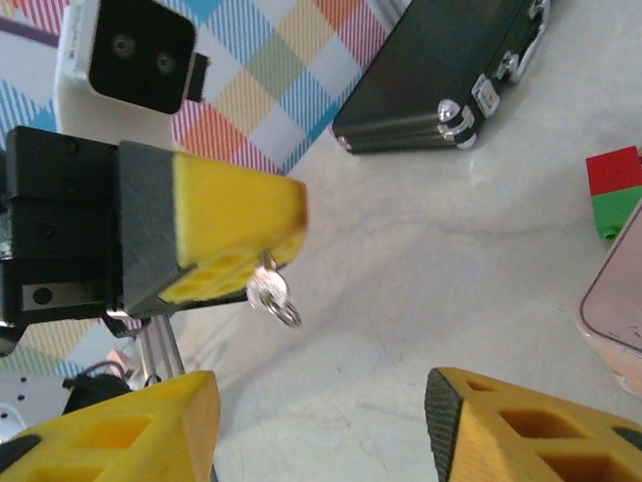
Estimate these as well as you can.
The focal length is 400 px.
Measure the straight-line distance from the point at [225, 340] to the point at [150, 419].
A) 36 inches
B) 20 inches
B)
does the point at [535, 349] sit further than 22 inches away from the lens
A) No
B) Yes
A)
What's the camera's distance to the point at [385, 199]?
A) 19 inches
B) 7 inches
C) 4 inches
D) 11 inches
A)
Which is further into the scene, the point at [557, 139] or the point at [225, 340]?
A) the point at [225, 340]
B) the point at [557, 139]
A)
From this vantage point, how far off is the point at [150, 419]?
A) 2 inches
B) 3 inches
B)
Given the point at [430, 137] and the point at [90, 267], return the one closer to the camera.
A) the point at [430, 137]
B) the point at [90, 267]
B)
